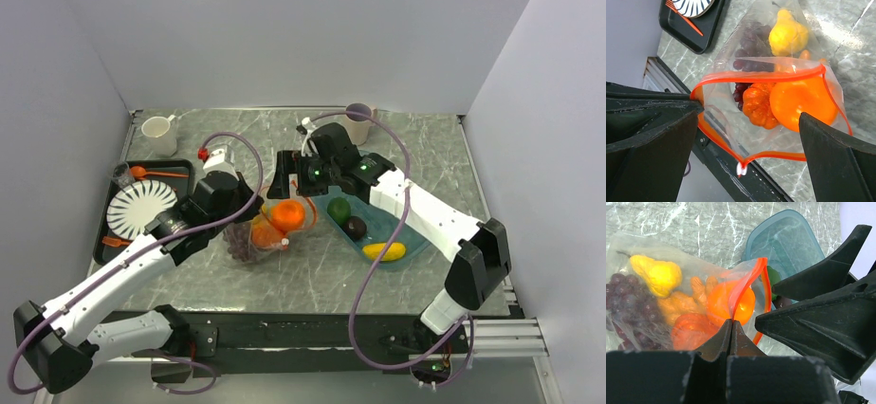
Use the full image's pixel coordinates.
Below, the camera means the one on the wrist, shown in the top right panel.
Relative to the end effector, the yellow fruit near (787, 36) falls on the right.
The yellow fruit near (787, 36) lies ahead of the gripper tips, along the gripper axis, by seventeen centimetres.
